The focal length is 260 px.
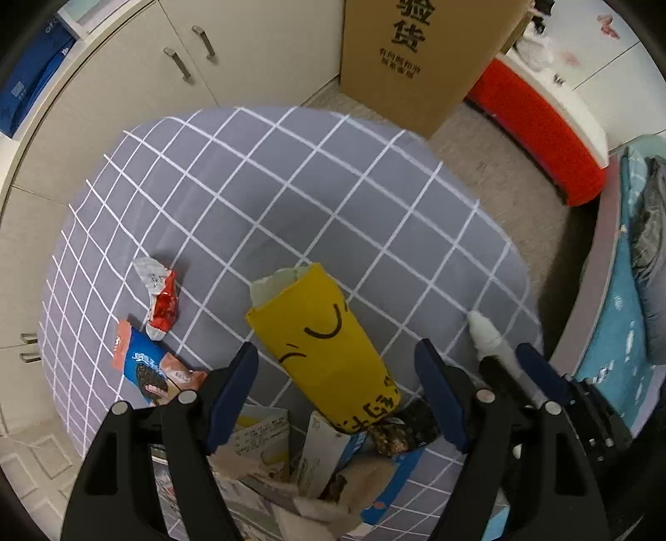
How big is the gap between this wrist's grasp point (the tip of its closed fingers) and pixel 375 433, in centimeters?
6.3

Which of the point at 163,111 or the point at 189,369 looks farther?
the point at 163,111

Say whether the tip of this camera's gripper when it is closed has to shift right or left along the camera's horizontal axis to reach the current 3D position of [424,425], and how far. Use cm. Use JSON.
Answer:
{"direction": "right", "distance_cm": 5.7}

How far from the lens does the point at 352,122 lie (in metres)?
0.163

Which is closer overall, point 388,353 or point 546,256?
point 388,353

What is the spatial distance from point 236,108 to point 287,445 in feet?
0.847

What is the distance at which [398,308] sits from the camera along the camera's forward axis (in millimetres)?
161

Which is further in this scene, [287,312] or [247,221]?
[247,221]

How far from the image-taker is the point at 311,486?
12.4cm

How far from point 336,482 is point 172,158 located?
265 millimetres

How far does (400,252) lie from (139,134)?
0.258 metres

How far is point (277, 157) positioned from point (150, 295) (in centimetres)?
13.4

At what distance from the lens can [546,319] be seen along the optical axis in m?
0.887

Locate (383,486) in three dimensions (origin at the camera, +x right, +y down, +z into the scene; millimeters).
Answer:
(34, 149, 135)

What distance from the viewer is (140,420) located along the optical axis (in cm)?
5.8

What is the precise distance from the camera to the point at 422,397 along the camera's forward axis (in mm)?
159

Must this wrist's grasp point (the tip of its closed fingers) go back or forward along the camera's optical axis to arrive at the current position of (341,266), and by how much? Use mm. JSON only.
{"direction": "forward", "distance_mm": 30}

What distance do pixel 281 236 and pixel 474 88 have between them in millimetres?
1175

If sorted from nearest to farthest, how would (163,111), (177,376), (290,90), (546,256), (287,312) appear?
(287,312)
(177,376)
(163,111)
(290,90)
(546,256)

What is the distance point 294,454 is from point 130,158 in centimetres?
28.8

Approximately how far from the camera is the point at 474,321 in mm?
157

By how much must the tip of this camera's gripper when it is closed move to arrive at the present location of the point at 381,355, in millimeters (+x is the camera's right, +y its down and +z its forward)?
(31, 16, 29)

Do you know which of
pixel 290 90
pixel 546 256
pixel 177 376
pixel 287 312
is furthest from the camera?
pixel 546 256

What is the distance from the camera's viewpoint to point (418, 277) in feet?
0.529

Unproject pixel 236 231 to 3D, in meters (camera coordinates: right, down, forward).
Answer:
(-0.066, -0.031, 0.160)

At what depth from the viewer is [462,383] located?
0.078 meters

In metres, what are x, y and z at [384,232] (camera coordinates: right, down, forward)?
(0.032, -0.030, 0.162)
